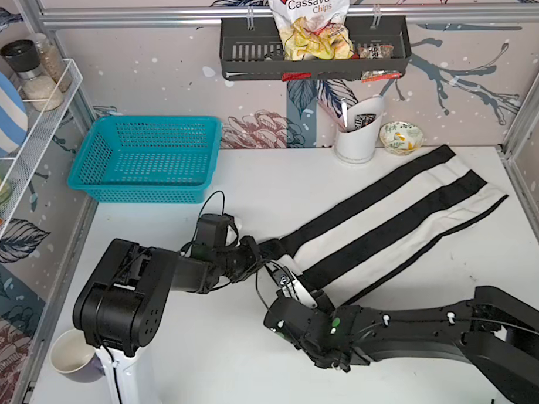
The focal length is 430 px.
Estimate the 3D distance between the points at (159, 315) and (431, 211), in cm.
73.8
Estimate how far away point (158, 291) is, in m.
0.539
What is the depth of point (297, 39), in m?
0.887
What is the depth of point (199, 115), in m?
1.190
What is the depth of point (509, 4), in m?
0.957
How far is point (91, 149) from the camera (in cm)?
114.4
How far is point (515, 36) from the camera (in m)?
1.028
